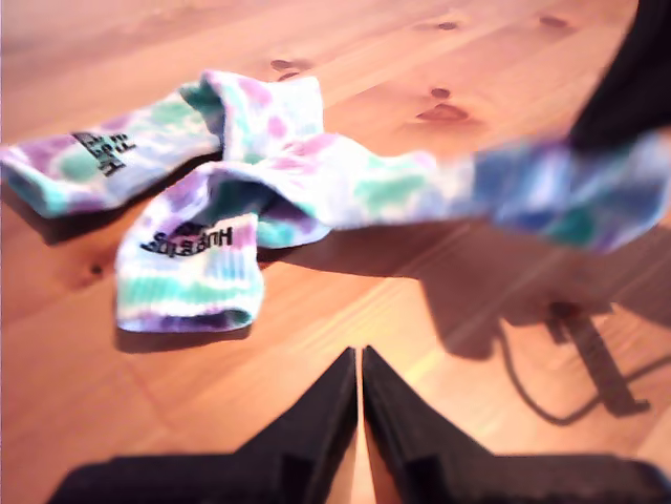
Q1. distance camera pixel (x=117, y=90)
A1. about 351 millimetres

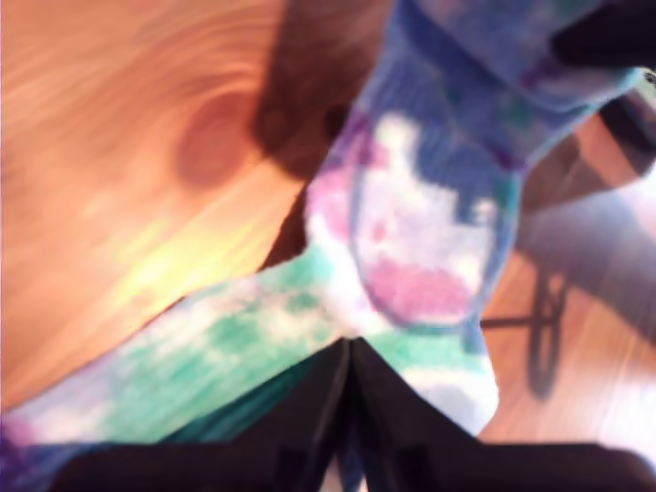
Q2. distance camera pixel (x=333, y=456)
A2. about 101 millimetres

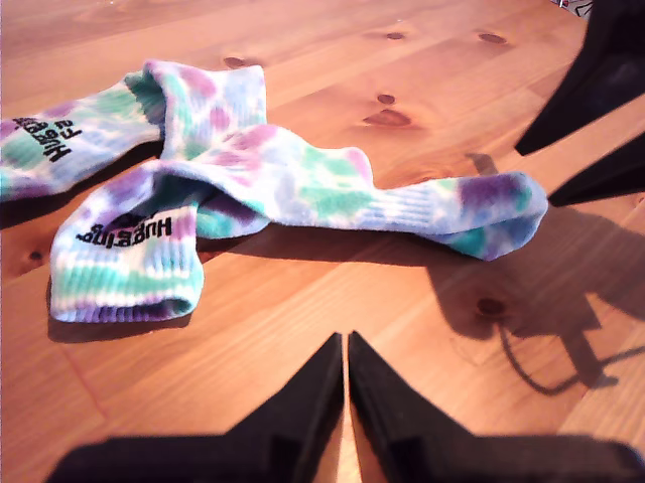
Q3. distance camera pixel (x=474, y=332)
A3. about 260 millimetres

